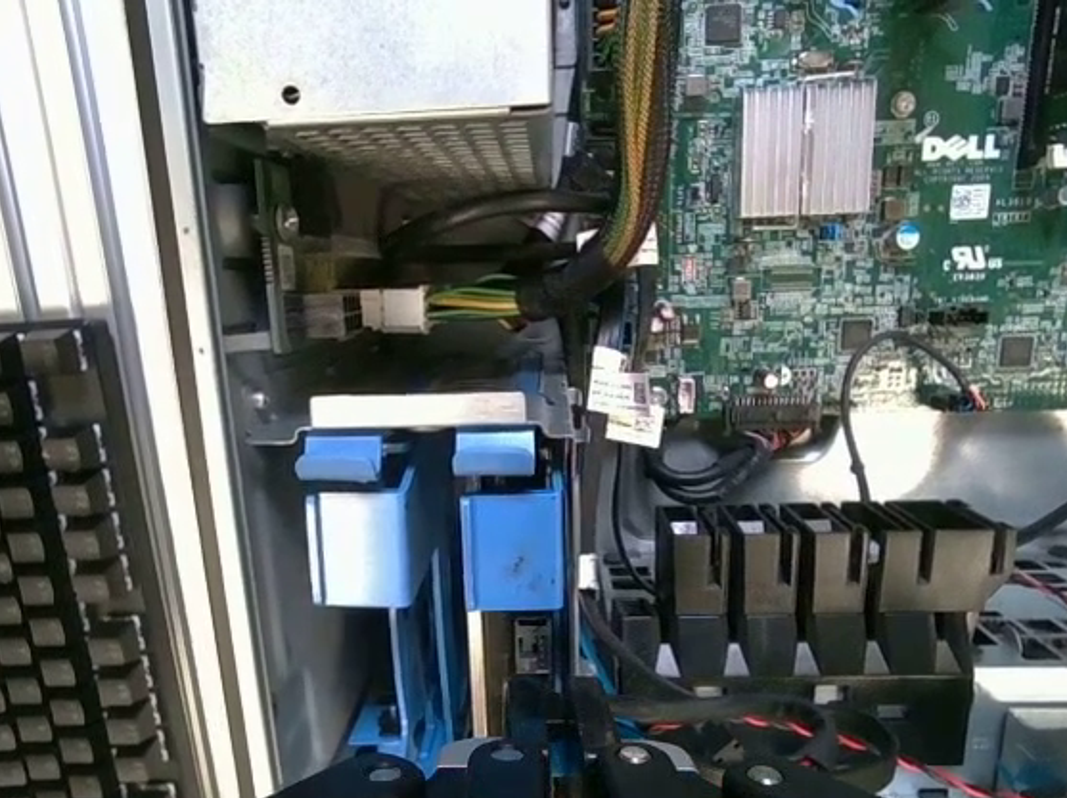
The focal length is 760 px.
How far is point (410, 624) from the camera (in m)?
0.205
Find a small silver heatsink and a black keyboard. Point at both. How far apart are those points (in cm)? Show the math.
Small silver heatsink: at (807, 133), depth ≈ 25.5 cm
Black keyboard: at (27, 642), depth ≈ 32.4 cm
Gap in the image plane ≈ 36.3 cm
Depth gap = 32.4 - 25.5 = 6.9 cm
Distance = √(gap in the image plane² + depth gap²) = √(36.3² + 6.9²) = 36.9 cm
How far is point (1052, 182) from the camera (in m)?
0.261
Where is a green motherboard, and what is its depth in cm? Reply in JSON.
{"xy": [930, 129], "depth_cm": 25.9}
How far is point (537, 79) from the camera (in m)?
0.130
